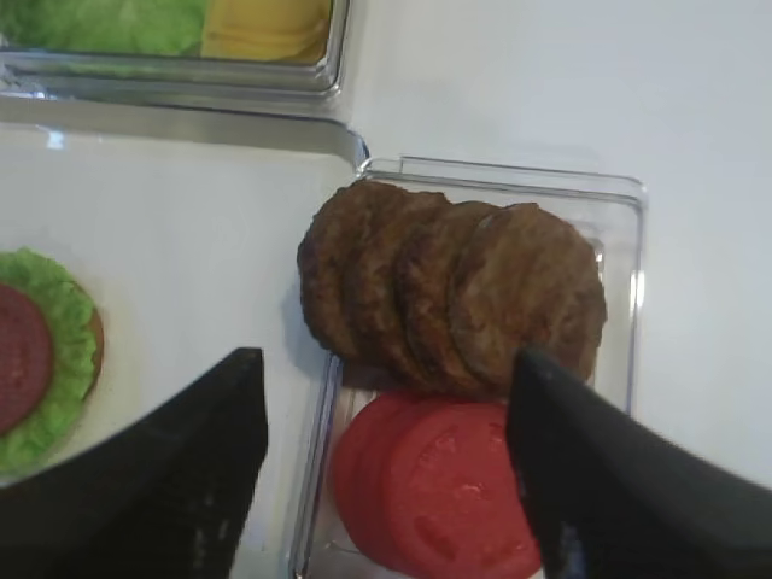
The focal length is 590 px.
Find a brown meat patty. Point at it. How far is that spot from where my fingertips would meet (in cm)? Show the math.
Where the fingertips would meet: at (387, 392), depth ≈ 12.2 cm
Brown meat patty: at (357, 210), depth ≈ 25.7 cm
Ahead = object depth − fingertip depth = 25.7 − 12.2 = 13.5 cm
Right of the fingertips ≈ -1.3 cm
Down from the fingertips ≈ -5.2 cm
Straight-line distance = √(ahead² + right² + down²) = √(13.5² + (-1.3)² + (-5.2)²) = 14.5 cm
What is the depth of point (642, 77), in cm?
32.6
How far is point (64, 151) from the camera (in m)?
0.36
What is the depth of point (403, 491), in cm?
26.5
